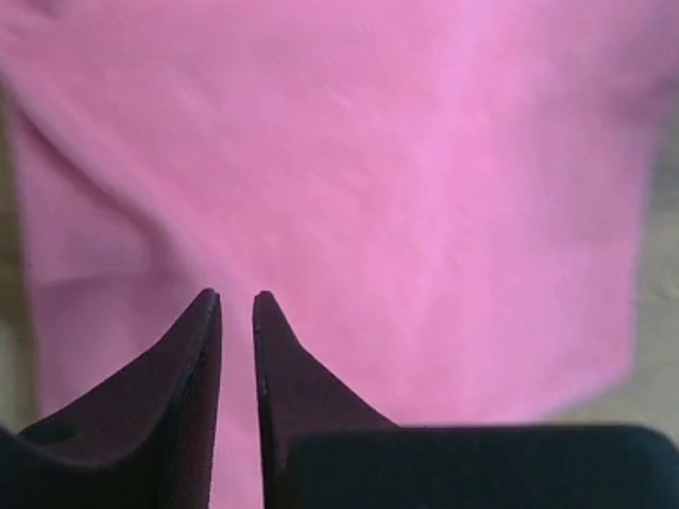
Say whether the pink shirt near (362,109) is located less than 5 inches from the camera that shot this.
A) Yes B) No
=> B
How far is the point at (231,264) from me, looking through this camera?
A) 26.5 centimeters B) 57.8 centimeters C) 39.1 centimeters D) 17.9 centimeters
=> D
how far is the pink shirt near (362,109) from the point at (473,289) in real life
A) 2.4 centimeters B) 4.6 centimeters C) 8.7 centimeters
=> C
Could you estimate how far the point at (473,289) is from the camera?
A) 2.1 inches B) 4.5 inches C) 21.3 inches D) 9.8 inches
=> D
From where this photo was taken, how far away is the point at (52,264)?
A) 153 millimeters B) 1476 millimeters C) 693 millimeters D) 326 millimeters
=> A
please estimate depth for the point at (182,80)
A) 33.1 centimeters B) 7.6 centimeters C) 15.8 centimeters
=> C
